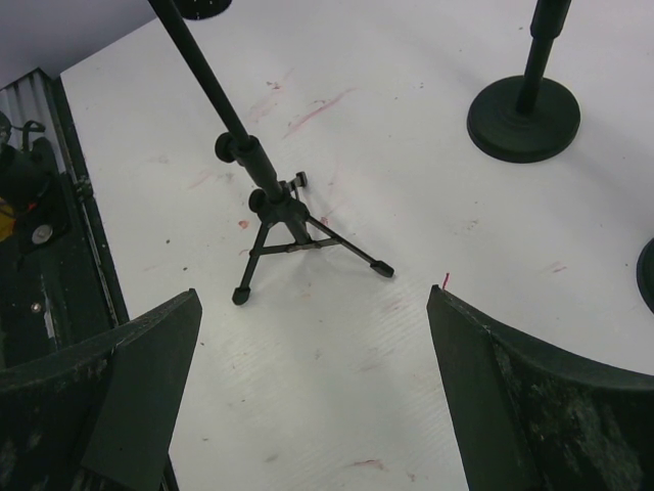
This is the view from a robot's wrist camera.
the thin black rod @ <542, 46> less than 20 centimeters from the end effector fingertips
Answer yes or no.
No.

